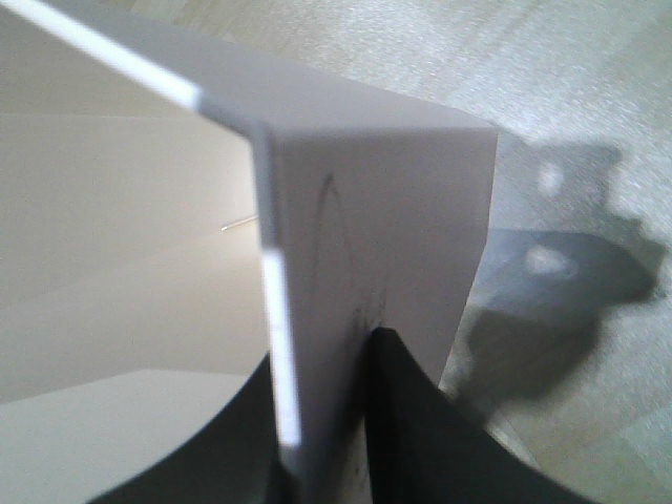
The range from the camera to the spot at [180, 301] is 36.9 cm.
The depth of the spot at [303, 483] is 8.4 cm.
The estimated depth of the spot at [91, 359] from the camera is 31.7 cm.
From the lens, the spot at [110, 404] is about 27.8 cm away.
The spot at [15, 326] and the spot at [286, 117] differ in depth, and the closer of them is the spot at [286, 117].
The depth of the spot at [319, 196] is 7.6 cm.
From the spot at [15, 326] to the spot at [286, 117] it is 31.9 cm.
